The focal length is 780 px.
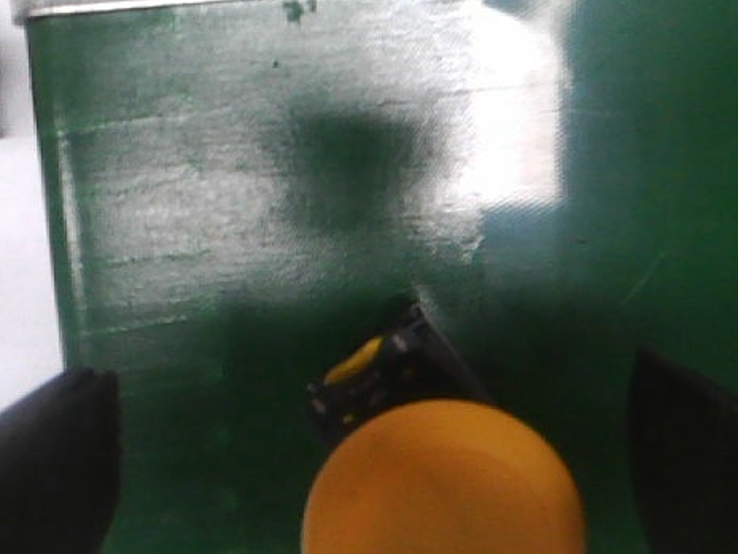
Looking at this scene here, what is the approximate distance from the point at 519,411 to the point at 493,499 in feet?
0.249

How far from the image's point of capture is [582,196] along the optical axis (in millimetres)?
172

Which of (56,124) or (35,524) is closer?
(35,524)

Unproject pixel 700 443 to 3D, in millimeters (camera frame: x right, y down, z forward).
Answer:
(41, 20, 98)

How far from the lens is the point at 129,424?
18.1cm

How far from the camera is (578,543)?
0.354 feet

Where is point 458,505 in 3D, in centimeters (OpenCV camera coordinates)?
(1.2, 3.0, 10.5)

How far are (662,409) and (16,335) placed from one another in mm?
206

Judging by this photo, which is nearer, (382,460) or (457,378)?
(382,460)

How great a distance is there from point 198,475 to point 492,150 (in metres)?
0.099

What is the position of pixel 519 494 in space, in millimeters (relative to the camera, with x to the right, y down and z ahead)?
(20, 29, 105)

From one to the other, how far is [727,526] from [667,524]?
0.053ft

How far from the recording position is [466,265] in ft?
0.572

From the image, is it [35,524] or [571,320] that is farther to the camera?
[571,320]

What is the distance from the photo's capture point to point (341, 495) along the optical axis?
10.7 cm

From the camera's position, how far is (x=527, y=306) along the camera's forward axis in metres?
0.175

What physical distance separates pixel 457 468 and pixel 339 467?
16mm

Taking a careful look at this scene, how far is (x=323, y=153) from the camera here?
171mm

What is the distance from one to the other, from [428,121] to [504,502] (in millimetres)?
91

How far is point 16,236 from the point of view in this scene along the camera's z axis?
0.245 m

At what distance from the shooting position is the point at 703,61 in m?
0.166
